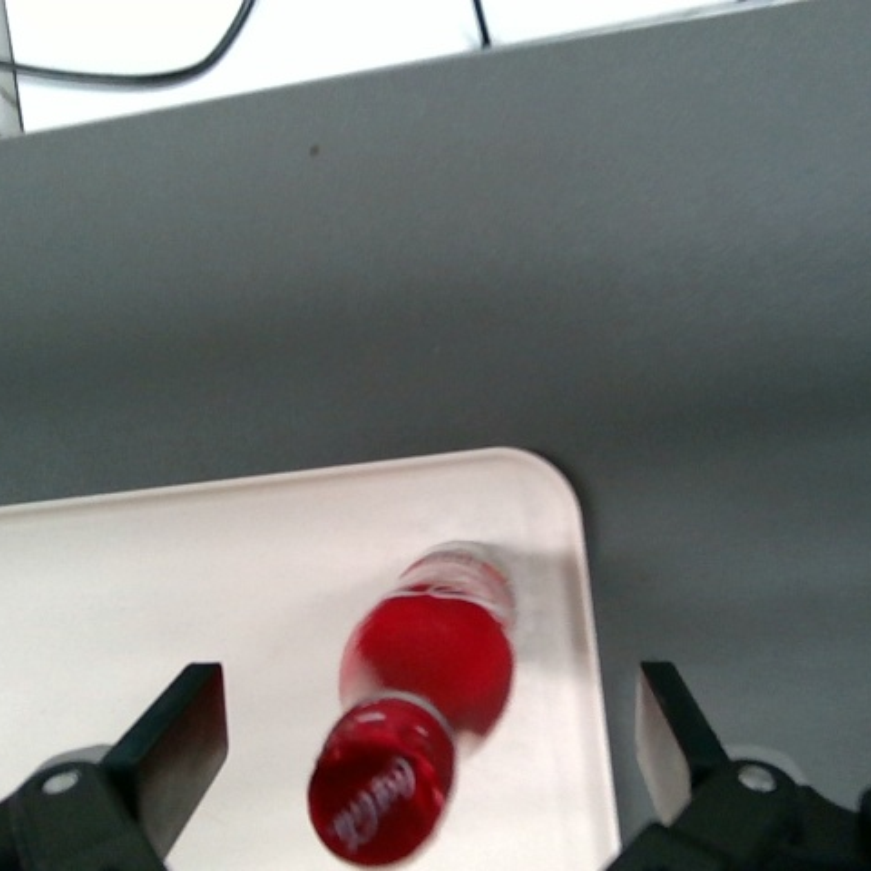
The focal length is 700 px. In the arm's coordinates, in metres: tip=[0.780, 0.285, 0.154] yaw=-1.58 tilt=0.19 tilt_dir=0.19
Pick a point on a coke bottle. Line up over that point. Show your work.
Coke bottle: pixel (432, 665)
Where the gripper would land: (443, 625)
Error right in the image ~ -0.003 m
Error up in the image ~ -0.010 m
Image right, in the arm's axes = (cos(yaw), sin(yaw)) = (cos(-1.58), sin(-1.58)) = (-0.009, -1.000)
Image up, in the arm's axes = (-sin(yaw), cos(yaw)) = (1.000, -0.009)
Move = error right * image right + error up * image up = -0.003 * (-0.009, -1.000) + (-0.010) * (1.000, -0.009) = (-0.010, 0.003) m
Target = tip + move = (0.780, 0.285) + (-0.010, 0.003) = (0.770, 0.288) m
Distance to move = sqrt((-0.010)**2 + 0.003**2) = 0.010 m
Lined up to begin with (within 0.02 m)? 0.010 < 0.02, so yes
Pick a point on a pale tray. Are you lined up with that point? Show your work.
Pale tray: pixel (151, 597)
Where the gripper would land: (443, 625)
Error right in the image ~ -0.141 m
Error up in the image ~ -0.008 m (measured in the arm's xy plane; from this camera angle, the point appears above the landing spot)
Image right, in the arm's axes = (cos(yaw), sin(yaw)) = (cos(-1.58), sin(-1.58)) = (-0.009, -1.000)
Image up, in the arm's axes = (-sin(yaw), cos(yaw)) = (1.000, -0.009)
Move = error right * image right + error up * image up = -0.141 * (-0.009, -1.000) + (-0.008) * (1.000, -0.009) = (-0.007, 0.141) m
Target = tip + move = (0.780, 0.285) + (-0.007, 0.141) = (0.773, 0.426) m
Distance to move = sqrt((-0.007)**2 + 0.141**2) = 0.141 m
Lined up (within 0.02 m)? 0.141 >= 0.02, so no
